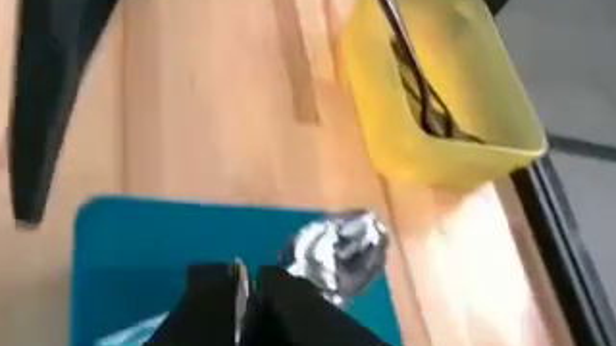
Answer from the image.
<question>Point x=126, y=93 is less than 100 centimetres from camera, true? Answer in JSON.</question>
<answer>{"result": true}</answer>
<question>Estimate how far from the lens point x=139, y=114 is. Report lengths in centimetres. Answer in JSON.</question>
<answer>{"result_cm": 45.1}</answer>
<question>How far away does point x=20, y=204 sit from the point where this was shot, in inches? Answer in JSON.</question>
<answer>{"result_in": 4.7}</answer>
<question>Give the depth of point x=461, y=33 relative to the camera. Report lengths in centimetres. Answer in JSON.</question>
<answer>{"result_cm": 63.0}</answer>
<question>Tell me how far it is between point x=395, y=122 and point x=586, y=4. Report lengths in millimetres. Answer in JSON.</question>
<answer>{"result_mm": 2659}</answer>
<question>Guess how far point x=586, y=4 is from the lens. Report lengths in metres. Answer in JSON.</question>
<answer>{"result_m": 2.849}</answer>
